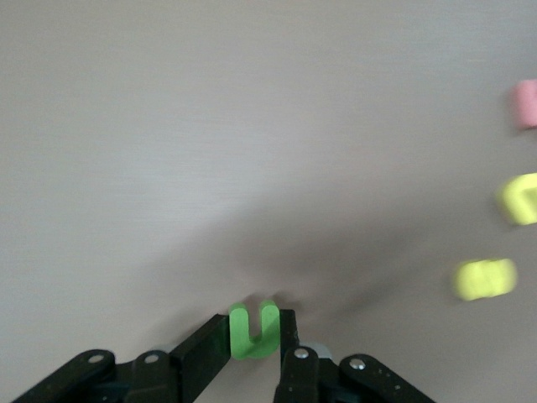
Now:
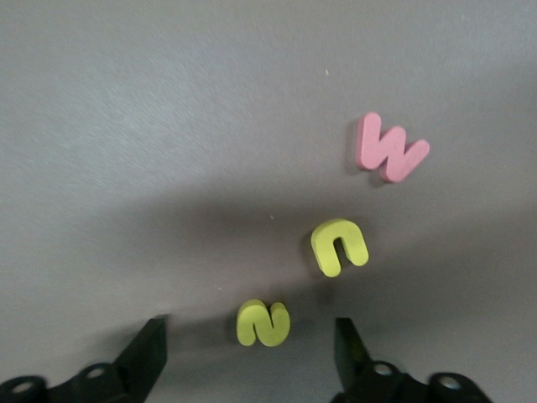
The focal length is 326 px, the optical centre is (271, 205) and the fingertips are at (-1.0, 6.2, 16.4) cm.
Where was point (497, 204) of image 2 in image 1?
out of view
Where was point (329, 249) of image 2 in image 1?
[520, 202]
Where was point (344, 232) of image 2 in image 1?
[530, 184]
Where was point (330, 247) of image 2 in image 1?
[520, 200]
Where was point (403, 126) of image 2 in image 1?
out of view
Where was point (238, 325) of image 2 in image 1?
[461, 284]
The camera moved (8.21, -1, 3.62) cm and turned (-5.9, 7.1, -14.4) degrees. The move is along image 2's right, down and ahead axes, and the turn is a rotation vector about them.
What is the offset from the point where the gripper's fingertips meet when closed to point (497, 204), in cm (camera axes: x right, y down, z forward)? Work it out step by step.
Same point in image 1: out of view, so can't triangulate
Depth by eye ≈ 16.9 cm
Right of the camera ≈ 11.9 cm
Down from the camera ≈ 0.0 cm
Offset = (right, down, depth) - fingertips = (11.9, 0.0, 16.9) - (-1.0, 6.2, 16.4) = (12.9, -6.2, 0.5) cm
Between the fingers? no
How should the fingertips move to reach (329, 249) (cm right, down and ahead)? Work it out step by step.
Same point in image 1: (520, 202)
Lens distortion: small
Without the rotation = (520, 202) rotated by (5.9, -7.1, 14.4) degrees = (459, 223)
Parallax in x = 459 - 329 = 130 px
Pixels from centre = 459 - 271 = 188 px
Depth = (focal length * move right - pixels from centre * move ahead) / parallax = (326 * 8.21 - 188 * 3.62) / 130 = (2676.46 - 680.56) / 130 = 1995.9 / 130 = 15.4 cm
Right of the camera = (x - centre x) * depth / focal length = (329 - 271) * 15.4 / 326 = 2.7 cm
Down from the camera = (y - centre y) * depth / focal length = (249 - 205) * 15.4 / 326 = 2.1 cm
Offset = (right, down, depth) - fingertips = (2.7, 2.1, 15.4) - (-1.0, 6.2, 16.4) = (3.7, -4.1, -1.0) cm
Between the fingers? no
